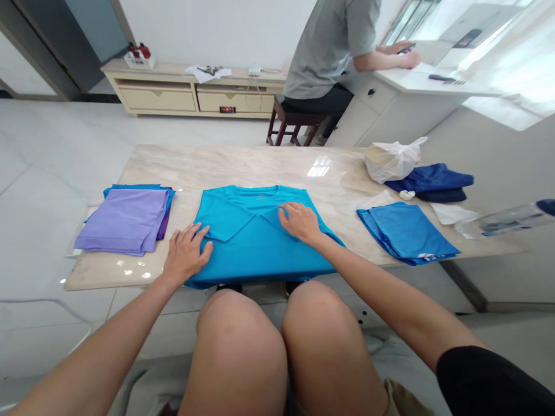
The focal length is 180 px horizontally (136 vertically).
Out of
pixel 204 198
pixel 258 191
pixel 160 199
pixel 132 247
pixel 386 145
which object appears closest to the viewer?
pixel 132 247

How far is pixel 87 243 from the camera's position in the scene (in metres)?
0.38

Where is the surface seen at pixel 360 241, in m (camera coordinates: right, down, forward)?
(0.241, 0.135, 0.574)

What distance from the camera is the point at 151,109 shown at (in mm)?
1540

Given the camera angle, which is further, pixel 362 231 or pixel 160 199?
pixel 362 231

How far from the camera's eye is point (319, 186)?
0.72 meters

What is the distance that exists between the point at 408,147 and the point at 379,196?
24.0 centimetres

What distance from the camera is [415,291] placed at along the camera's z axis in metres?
0.29

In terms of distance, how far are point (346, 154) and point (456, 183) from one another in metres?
0.42

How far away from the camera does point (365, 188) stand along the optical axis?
756mm

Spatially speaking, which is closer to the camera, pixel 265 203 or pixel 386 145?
pixel 265 203

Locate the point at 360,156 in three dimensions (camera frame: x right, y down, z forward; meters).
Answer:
(0.384, -0.321, 0.910)

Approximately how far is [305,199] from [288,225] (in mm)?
197

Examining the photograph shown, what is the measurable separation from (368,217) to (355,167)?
34.2 centimetres

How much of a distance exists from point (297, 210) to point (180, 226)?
0.34 m

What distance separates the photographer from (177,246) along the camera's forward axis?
1.362 ft

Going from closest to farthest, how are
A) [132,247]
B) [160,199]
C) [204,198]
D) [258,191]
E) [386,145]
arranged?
[132,247]
[160,199]
[204,198]
[258,191]
[386,145]

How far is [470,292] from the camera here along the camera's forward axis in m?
1.05

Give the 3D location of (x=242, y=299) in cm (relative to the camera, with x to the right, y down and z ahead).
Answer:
(-5.4, 18.9, 27.2)

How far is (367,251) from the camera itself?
55.4 cm

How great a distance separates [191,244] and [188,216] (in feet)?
0.48

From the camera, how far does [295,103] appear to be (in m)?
1.19

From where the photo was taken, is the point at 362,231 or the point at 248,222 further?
the point at 362,231
